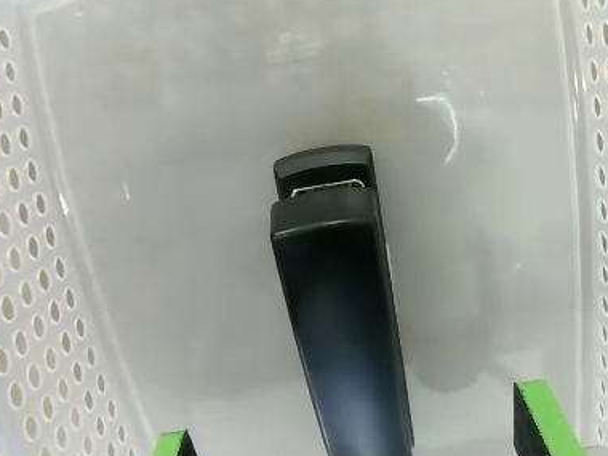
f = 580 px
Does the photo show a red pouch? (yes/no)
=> no
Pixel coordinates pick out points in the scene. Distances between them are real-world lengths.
how far apart the spot at x=181, y=328 and the spot at x=485, y=245
Tell me briefly.
=> The distance is about 115 mm.
For the spot at x=96, y=402 and the spot at x=525, y=450, which is farther from the camera? Tell me briefly.
=> The spot at x=96, y=402.
Find which of the spot at x=576, y=253 and the stapler at x=341, y=338 lies farther from the camera. Tell me briefly. If it isn't there, say absent.
=> Probably the spot at x=576, y=253.
